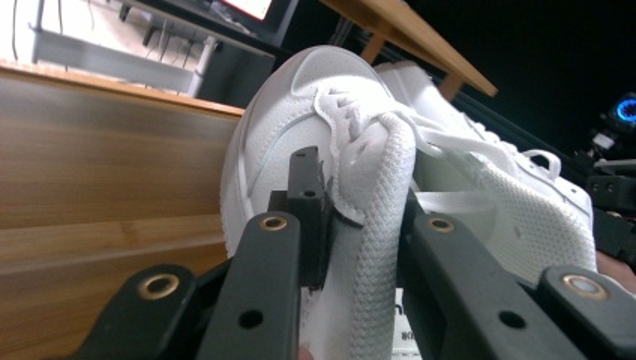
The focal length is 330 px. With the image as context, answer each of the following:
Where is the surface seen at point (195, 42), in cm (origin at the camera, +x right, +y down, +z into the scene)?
(-65.7, -74.4, 175.8)

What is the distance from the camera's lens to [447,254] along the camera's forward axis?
6.4cm

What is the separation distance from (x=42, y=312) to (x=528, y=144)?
4.249ft

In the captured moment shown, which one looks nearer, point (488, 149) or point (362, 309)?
point (362, 309)

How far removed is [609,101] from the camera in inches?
38.86

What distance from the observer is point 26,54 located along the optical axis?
4.589 feet

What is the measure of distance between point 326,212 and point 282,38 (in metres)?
1.591

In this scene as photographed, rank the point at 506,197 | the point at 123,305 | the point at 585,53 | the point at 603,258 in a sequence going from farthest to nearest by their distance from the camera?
the point at 585,53, the point at 603,258, the point at 506,197, the point at 123,305

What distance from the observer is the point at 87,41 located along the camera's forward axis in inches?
62.32

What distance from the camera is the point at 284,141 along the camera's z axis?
5.62 inches

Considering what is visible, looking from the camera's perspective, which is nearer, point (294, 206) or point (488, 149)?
point (294, 206)

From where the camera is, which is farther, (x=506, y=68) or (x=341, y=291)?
(x=506, y=68)

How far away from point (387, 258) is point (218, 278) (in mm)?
40

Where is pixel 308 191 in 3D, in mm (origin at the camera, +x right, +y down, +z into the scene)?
(-2, 3, 87)

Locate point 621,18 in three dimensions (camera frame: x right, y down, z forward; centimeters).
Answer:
(91.7, -48.3, 97.4)

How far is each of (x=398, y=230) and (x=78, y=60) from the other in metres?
1.933

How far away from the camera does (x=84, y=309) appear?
320 mm

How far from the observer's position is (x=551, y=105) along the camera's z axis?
1.077 meters

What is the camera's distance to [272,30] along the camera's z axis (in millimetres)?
1538

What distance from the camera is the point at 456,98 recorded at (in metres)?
1.249

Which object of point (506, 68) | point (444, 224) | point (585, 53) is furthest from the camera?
point (506, 68)

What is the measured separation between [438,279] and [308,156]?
2.26 inches

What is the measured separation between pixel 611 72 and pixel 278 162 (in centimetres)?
128.4
